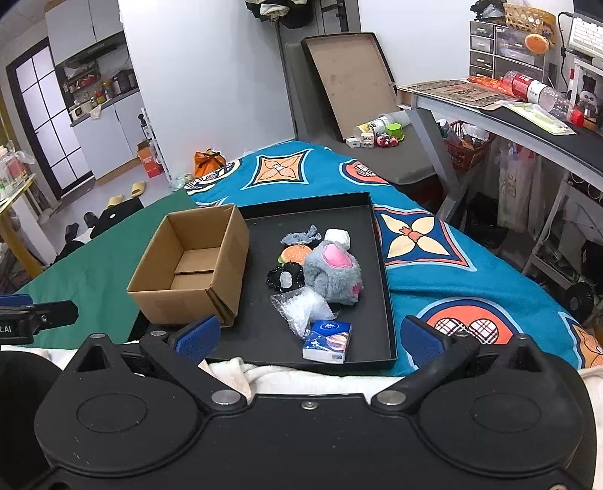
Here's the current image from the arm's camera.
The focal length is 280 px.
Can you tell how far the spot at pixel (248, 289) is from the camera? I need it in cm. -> ~46.5 centimetres.
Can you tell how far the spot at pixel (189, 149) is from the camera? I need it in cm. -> ~165.5 centimetres.
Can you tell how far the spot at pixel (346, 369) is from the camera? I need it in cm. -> ~32.2 centimetres.
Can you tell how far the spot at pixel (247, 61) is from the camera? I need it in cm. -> ~145.6 centimetres.
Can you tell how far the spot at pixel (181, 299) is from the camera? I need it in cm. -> ~34.9 centimetres.
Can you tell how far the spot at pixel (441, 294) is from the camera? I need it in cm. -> ~39.8 centimetres.
